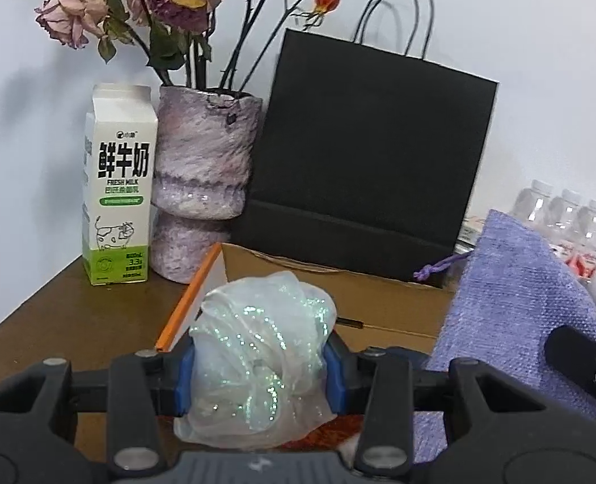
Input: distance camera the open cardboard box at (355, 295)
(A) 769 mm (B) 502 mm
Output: (B) 502 mm
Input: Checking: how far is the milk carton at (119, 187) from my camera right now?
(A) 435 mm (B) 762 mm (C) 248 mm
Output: (A) 435 mm
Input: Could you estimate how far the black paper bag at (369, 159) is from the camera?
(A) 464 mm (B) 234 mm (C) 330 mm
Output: (A) 464 mm
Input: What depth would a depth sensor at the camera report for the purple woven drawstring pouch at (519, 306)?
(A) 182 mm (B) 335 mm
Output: (A) 182 mm
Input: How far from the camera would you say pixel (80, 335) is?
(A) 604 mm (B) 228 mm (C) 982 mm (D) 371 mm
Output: (D) 371 mm
